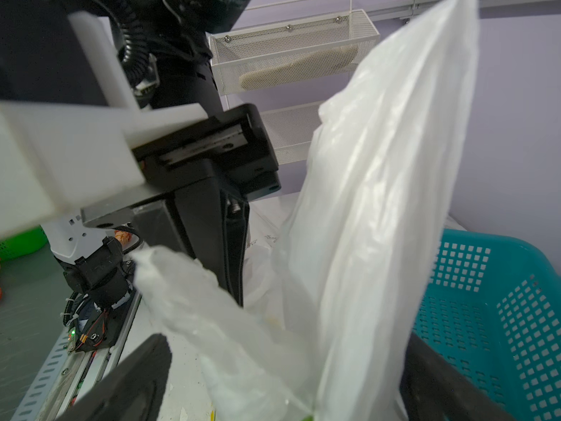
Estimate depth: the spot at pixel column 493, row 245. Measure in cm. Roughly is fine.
37cm.
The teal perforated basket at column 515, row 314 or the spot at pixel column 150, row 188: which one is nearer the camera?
The spot at pixel column 150, row 188.
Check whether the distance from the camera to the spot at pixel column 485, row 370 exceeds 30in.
Nope.
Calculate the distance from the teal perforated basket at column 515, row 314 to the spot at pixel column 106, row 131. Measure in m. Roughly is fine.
0.49m.
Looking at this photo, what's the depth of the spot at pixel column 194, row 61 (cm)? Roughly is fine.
14cm.
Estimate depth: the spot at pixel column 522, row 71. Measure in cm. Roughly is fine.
39cm.
